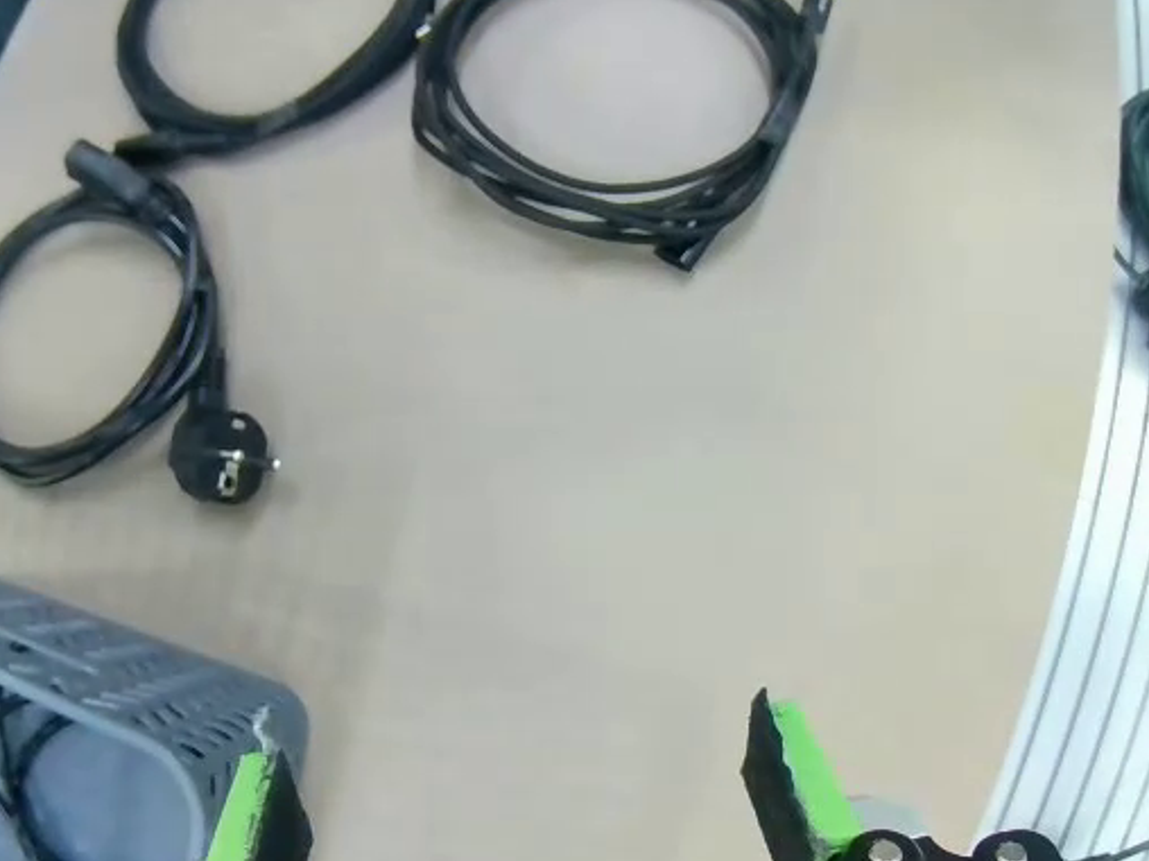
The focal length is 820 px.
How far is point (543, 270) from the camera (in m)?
0.325
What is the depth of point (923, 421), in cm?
31.8
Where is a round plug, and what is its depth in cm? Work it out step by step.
Location: (218, 455)
Opposite edges: (187, 491), (253, 416)
Size in pixels = √((253 - 187)² + (491 - 416)²) = 100 px
Actual size ≈ 4.0 cm
Distance from the camera = focal length · actual size / size in pixels = 820 · 4.0 / 100 = 32.8 cm
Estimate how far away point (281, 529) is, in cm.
33.5
